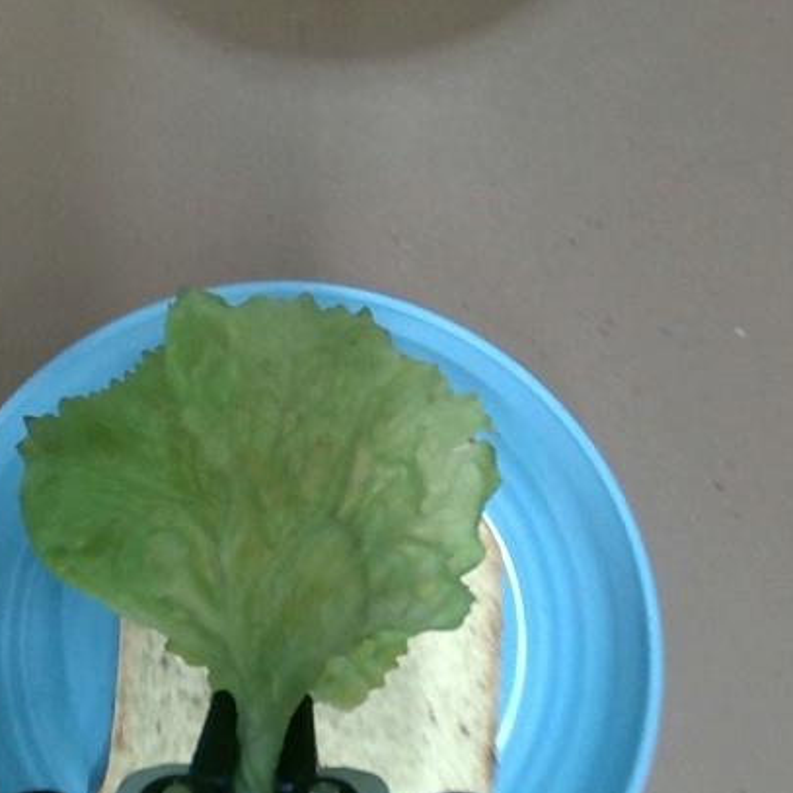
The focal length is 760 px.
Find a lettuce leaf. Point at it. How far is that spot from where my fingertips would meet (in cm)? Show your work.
Where the fingertips would meet: pixel (268, 741), depth ≈ 16.4 cm
Lettuce leaf: pixel (267, 497), depth ≈ 15.6 cm
Ahead = object depth - fingertip depth = 15.6 - 16.4 = -0.8 cm
Right of the fingertips ≈ 0.0 cm
Down from the fingertips ≈ -5.3 cm
Straight-line distance = √(ahead² + right² + down²) = √((-0.8)² + 0.0² + (-5.3)²) = 5.4 cm
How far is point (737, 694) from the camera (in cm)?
22.3
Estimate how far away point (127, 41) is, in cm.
22.8
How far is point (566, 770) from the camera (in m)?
0.205
